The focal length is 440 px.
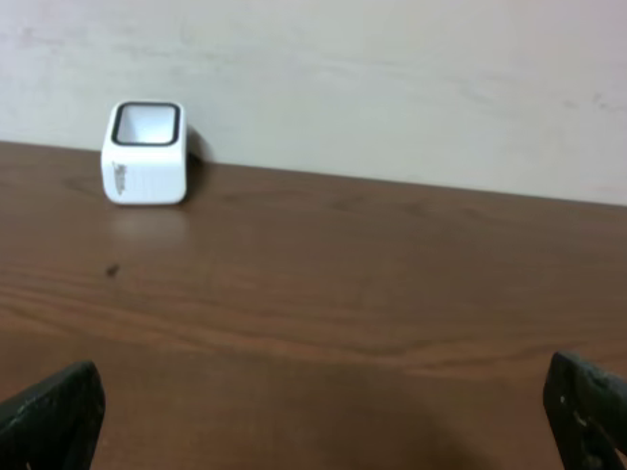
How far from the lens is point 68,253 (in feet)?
1.341

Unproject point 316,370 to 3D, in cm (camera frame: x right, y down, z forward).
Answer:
(0.2, 9.8, 31.7)

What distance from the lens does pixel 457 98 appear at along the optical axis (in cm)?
54.0

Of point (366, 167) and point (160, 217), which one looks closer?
point (160, 217)

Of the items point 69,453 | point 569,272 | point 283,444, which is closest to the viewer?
point 69,453

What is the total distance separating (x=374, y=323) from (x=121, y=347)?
0.644 ft

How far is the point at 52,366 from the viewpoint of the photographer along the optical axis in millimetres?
298

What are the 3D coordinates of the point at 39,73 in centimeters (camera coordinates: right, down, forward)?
(-35.1, -20.7, 56.0)

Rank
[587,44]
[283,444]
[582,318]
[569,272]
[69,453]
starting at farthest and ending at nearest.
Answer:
[587,44] > [569,272] > [582,318] > [283,444] > [69,453]

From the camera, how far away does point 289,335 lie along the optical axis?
1.130 ft

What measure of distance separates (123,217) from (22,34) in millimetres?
281

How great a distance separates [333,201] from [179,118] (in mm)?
206

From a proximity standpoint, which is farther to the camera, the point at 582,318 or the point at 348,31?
the point at 348,31

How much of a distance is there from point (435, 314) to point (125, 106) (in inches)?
15.99

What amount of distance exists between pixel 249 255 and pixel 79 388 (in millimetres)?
347

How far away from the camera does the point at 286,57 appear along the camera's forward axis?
52.9cm

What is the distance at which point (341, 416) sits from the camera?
28.6 centimetres

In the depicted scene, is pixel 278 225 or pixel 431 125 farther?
pixel 431 125

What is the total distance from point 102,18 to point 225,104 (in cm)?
17.1

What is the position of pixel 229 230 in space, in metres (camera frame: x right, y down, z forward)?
(-0.089, -0.004, 0.467)

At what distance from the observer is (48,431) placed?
77 mm

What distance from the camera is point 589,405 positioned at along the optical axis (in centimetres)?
7.9

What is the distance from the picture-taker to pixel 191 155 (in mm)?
607
